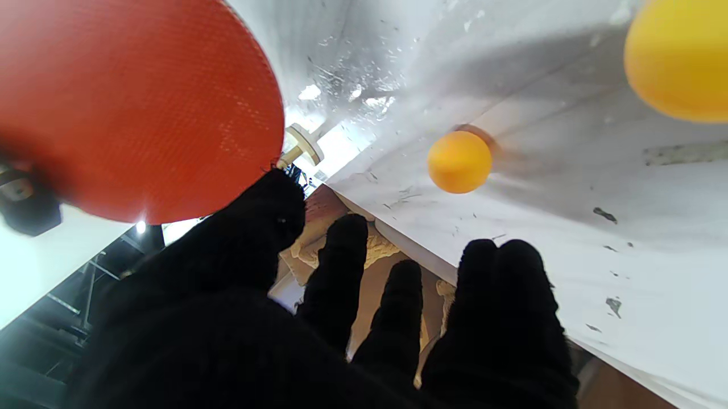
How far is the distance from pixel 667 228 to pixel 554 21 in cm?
10.8

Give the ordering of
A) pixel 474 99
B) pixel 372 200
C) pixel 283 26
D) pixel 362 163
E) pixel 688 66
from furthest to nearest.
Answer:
pixel 372 200 > pixel 362 163 > pixel 283 26 > pixel 474 99 > pixel 688 66

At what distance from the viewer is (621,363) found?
263mm

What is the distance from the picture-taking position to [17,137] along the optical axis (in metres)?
0.15

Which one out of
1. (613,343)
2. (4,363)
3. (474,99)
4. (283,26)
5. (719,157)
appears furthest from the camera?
(4,363)

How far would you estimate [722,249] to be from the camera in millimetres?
129

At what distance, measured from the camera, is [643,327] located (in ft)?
0.68

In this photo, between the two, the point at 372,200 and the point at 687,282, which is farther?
the point at 372,200

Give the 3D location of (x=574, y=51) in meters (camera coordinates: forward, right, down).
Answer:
(0.119, 0.082, -0.061)

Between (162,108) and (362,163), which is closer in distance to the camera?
(162,108)

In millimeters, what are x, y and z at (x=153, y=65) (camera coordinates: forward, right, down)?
(132, -90, -61)

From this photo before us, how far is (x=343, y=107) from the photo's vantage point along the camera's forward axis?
0.32 metres

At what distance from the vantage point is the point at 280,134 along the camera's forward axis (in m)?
0.16

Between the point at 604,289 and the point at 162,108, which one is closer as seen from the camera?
the point at 162,108

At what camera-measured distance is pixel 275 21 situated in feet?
0.99

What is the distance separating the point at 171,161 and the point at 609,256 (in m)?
0.26

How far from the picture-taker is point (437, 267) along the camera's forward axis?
0.55 metres

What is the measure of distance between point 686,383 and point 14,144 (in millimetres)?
434

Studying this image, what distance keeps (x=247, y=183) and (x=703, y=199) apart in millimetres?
207

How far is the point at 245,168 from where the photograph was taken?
0.553 ft

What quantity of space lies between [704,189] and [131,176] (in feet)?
0.86

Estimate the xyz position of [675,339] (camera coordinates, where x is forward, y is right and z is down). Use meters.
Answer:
(0.192, 0.197, 0.084)

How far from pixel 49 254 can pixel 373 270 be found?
0.99 m
